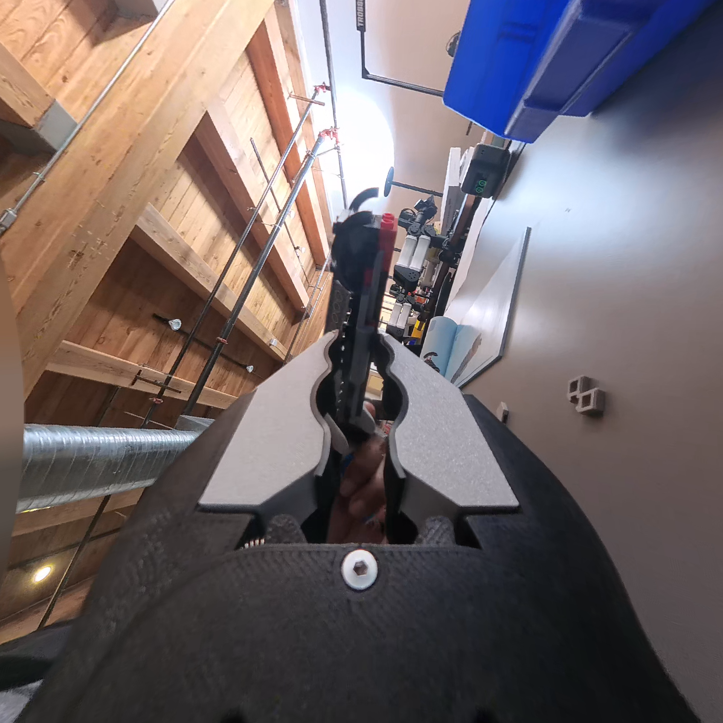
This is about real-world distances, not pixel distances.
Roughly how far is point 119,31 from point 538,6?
3.23m

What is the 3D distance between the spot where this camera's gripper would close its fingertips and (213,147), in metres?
3.83

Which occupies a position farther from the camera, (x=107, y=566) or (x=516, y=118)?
(x=516, y=118)

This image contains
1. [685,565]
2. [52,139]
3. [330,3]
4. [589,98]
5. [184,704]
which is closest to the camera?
[184,704]

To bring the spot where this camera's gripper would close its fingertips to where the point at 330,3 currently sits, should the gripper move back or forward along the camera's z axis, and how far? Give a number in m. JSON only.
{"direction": "forward", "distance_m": 2.874}

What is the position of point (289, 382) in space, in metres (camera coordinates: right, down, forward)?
(-0.023, 0.007, 0.099)

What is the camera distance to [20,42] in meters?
1.70

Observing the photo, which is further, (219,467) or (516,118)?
(516,118)

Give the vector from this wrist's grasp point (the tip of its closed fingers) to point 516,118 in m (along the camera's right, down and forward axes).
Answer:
(0.102, -0.143, 0.043)

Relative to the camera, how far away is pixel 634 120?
0.15 m

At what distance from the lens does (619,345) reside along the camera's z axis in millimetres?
107

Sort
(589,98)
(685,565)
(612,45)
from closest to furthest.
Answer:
(685,565) → (612,45) → (589,98)

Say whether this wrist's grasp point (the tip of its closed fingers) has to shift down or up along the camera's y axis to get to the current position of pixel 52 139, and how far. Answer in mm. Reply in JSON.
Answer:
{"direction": "up", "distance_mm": 1241}

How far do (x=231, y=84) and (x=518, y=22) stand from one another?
4.22m

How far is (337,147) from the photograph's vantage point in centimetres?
431.0

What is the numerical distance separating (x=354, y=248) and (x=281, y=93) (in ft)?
15.30

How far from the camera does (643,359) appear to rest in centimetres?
9.4

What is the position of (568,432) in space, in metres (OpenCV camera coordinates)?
(0.081, 0.028, 0.118)

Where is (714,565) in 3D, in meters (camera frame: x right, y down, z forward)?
(0.070, 0.040, 0.060)

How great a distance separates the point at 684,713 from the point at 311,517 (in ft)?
0.69

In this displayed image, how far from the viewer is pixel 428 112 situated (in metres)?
3.66

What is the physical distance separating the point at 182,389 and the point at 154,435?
115.7 cm

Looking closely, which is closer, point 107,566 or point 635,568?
point 107,566

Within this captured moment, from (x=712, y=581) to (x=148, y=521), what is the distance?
11.2 centimetres

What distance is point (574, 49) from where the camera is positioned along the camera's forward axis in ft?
0.41

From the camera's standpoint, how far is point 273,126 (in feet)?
12.98

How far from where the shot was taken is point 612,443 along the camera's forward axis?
0.10 m
